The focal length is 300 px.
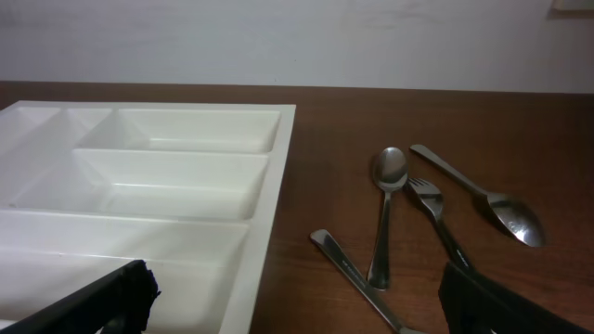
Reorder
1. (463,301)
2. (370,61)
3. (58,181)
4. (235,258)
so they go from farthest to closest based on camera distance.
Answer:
(370,61) > (58,181) > (235,258) > (463,301)

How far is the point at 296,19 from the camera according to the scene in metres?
0.552

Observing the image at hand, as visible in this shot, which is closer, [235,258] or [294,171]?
[235,258]

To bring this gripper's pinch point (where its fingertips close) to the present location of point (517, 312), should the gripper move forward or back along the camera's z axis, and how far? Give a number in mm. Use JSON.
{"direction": "back", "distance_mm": 31}

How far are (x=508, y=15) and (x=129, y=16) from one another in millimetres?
694

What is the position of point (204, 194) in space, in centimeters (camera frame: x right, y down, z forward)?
(-11.5, 3.7, 38.8)

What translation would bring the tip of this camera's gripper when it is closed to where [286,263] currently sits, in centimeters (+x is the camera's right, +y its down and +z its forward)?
(-0.8, 6.2, 20.3)

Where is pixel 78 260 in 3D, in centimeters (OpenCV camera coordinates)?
(-22.6, 9.9, 31.2)

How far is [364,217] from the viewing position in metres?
0.340

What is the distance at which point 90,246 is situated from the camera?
0.305m

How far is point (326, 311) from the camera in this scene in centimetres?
25.8

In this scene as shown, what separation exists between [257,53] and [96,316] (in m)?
0.588

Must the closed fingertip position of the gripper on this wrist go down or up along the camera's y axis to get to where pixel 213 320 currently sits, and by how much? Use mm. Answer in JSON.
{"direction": "down", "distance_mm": 100}

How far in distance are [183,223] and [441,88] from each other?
0.536 meters

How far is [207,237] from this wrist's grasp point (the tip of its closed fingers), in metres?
0.214

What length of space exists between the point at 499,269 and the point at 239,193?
0.289 metres

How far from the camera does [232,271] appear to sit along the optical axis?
0.952 feet

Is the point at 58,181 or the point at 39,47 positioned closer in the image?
the point at 58,181

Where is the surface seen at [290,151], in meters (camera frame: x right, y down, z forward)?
(-0.005, -0.021, 0.452)

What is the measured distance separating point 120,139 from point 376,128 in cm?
40.0

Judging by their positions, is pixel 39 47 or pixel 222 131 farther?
pixel 39 47

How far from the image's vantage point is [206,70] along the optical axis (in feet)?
2.081

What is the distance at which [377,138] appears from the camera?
1.537ft

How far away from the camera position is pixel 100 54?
65.2 centimetres

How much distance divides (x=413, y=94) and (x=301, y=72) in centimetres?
22.5

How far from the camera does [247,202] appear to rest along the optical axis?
37.0 centimetres

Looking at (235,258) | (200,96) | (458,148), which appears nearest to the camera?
(235,258)
